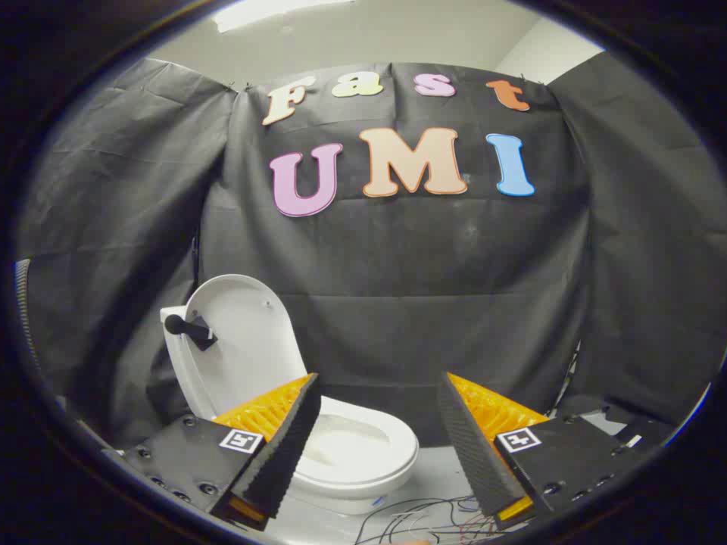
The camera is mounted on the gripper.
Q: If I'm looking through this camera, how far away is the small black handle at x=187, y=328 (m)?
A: 0.392
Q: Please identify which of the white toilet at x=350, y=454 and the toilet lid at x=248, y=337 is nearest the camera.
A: white toilet
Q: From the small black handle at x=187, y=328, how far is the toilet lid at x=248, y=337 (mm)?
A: 199
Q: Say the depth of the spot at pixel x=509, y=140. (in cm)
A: 69.1
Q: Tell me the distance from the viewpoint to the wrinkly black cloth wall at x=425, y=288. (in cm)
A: 80.6
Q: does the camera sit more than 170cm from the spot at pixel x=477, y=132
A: no
